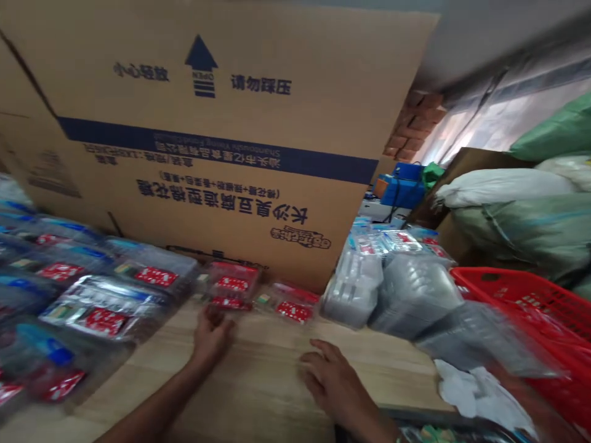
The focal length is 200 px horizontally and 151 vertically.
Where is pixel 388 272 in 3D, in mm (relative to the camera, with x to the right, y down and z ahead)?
(246, 180, 506)

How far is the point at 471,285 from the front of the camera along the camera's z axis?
513 mm

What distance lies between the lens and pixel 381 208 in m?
1.643

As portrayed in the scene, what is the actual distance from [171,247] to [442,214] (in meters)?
1.560

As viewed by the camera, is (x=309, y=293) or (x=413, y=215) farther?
(x=413, y=215)

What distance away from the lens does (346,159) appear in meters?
0.331

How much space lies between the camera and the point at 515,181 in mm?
898

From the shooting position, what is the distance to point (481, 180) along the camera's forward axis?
1001 millimetres

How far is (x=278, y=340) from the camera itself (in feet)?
1.426

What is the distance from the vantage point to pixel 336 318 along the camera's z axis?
48.5 cm

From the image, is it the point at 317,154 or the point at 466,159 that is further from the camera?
the point at 466,159

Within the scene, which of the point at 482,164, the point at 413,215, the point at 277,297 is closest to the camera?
the point at 277,297

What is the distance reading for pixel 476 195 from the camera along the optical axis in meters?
0.991

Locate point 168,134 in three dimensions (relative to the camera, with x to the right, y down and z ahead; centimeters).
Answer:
(-24.2, -22.1, 38.1)

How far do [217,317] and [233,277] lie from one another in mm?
121

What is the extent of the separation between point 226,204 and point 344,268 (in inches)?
14.35

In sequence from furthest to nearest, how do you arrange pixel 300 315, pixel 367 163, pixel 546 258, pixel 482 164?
pixel 482 164 → pixel 546 258 → pixel 300 315 → pixel 367 163

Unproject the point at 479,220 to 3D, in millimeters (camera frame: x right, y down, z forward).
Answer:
(904, -9, 932)

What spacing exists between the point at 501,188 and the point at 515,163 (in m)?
0.287

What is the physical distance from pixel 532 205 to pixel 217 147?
108.3cm

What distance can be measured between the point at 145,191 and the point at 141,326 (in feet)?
1.261

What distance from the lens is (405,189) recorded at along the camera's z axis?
154.8cm

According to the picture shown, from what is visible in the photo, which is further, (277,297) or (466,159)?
(466,159)
